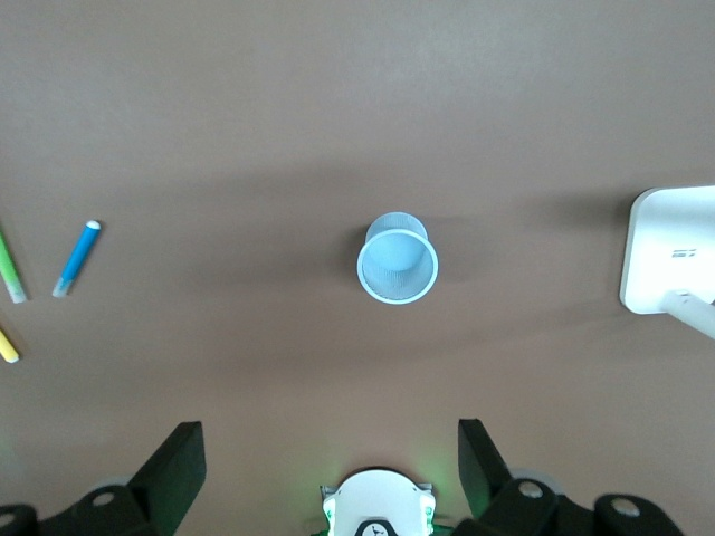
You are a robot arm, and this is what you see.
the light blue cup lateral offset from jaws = 6.6 centimetres to the right
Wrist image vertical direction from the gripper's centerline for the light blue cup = Up
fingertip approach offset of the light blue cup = 41.9 centimetres
